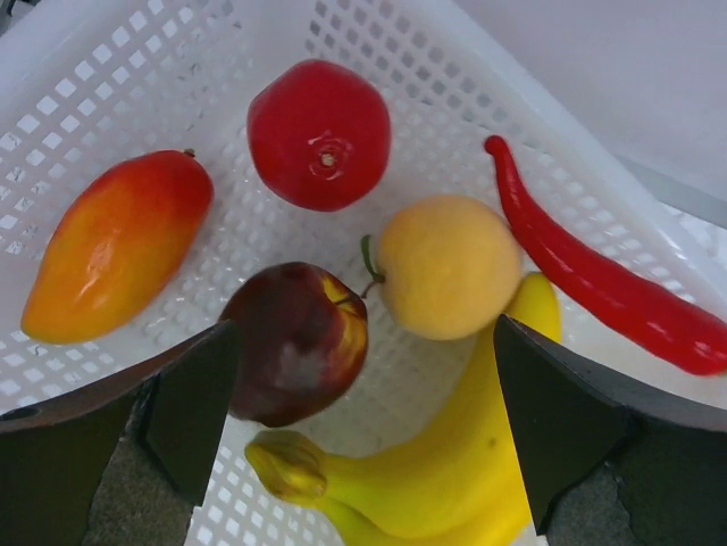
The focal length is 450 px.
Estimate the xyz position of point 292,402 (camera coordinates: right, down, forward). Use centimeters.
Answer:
(-3.7, 6.0, 21.0)

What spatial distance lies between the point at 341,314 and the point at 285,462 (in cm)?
8.0

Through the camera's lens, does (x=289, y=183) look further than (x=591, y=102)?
No

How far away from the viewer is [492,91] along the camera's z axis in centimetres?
19.9

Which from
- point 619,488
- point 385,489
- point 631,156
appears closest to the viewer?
point 619,488

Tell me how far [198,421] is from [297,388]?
3.82 inches

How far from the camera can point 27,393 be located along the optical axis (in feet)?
0.705

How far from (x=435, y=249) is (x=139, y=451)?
158mm

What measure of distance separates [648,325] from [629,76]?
0.138m

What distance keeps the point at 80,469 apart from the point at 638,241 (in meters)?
0.231

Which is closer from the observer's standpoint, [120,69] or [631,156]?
[120,69]

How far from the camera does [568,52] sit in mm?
243

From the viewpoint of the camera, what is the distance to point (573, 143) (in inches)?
8.04

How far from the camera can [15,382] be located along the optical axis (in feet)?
0.700

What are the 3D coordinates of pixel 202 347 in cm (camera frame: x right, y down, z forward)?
(-4.3, 1.9, 11.4)

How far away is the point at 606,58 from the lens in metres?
0.238

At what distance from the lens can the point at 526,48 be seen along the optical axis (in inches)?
9.83

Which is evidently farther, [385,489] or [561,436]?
[385,489]

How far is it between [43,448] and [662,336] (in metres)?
0.246

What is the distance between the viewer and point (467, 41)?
0.194 m

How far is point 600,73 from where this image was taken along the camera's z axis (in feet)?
0.819

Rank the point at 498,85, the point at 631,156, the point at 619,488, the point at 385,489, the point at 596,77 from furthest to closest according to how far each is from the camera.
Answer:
the point at 631,156
the point at 596,77
the point at 385,489
the point at 498,85
the point at 619,488

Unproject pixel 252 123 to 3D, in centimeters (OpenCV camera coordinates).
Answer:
(-5.6, -7.2, 21.2)
